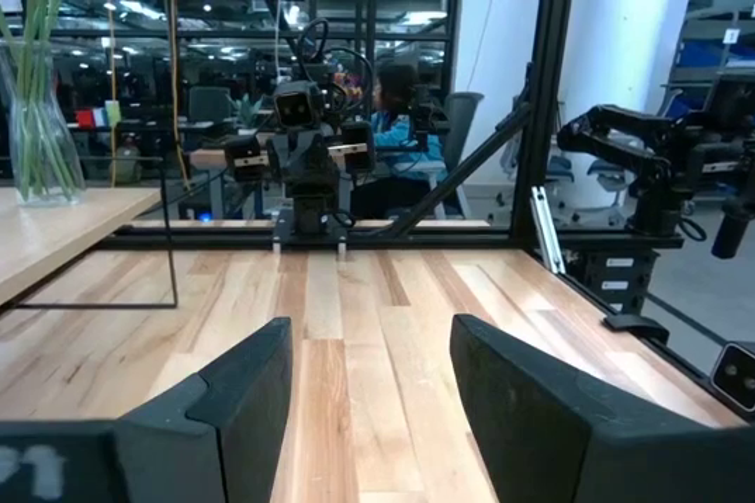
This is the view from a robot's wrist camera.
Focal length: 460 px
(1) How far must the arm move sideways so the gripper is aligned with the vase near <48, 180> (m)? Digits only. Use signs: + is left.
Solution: +0.283
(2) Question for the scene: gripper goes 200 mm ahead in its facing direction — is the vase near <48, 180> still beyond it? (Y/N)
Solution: Y
